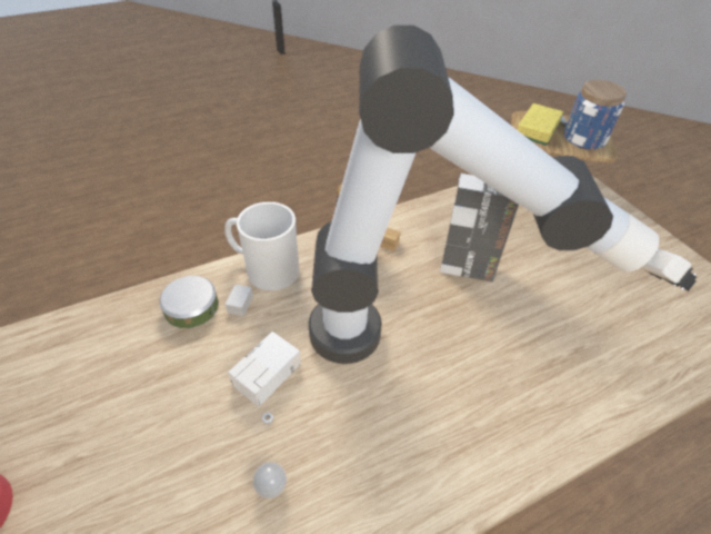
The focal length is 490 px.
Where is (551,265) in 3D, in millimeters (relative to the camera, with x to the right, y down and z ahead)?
(346, -3, 862)

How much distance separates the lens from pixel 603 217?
1.920ft

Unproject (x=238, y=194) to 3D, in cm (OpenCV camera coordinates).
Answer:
(-57.6, -35.7, 239.9)

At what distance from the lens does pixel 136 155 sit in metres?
2.606

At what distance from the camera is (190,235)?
2.192m

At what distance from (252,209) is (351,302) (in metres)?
0.264

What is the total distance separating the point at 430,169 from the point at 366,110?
220.7 centimetres

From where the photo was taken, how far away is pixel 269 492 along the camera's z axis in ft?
1.847

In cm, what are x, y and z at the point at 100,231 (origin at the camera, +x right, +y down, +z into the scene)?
(-114.6, -15.7, 219.5)

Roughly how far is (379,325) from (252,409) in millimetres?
214

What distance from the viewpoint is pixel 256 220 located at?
2.628ft

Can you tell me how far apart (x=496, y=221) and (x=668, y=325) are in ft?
1.079

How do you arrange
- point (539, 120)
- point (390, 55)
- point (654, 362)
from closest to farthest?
1. point (390, 55)
2. point (654, 362)
3. point (539, 120)

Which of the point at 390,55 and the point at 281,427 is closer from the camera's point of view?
the point at 390,55

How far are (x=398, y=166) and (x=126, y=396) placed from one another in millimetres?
491

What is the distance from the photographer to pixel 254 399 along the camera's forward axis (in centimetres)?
65.7

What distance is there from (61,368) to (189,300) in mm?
198

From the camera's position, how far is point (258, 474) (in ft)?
1.871

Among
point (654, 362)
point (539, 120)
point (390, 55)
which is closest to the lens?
point (390, 55)

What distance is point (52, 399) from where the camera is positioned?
668mm

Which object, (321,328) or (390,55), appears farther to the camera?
(321,328)

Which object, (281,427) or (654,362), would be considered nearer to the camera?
(281,427)

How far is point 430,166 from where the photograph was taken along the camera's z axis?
8.496ft
